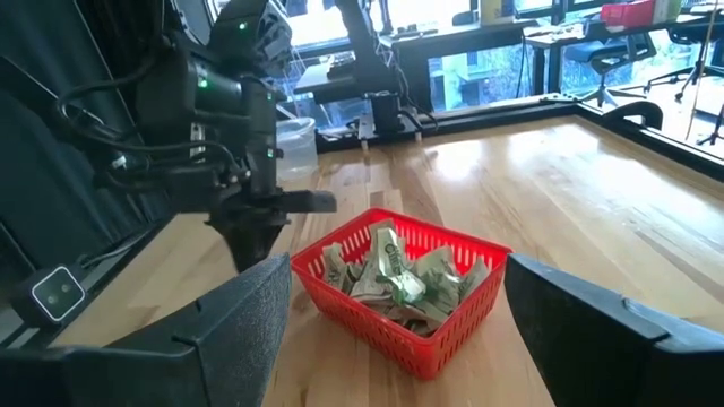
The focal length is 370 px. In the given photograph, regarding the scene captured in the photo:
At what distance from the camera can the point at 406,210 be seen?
1.586 feet

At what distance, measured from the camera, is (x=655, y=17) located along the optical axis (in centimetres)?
222.8

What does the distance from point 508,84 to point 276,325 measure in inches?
123.44

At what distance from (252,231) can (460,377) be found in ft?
0.755

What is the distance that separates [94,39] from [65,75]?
0.382 meters

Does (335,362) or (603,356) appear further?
(335,362)

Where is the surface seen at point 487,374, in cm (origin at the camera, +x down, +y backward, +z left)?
(11.9, -25.5, -8.3)

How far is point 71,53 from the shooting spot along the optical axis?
7.245ft

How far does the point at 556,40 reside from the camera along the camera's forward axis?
2194 mm

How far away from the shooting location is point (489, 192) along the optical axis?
0.491m

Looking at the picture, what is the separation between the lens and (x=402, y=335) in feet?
0.767

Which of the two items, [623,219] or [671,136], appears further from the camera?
[671,136]

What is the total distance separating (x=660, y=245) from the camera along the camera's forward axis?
0.342 meters

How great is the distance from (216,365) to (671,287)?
359mm

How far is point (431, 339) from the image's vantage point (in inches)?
8.78

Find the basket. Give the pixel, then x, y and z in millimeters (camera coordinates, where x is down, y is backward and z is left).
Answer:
[373, 328], at (88, -263, -4)

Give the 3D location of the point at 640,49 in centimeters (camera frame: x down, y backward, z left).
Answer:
(-110.2, -257.7, -192.9)

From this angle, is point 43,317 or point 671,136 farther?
point 671,136
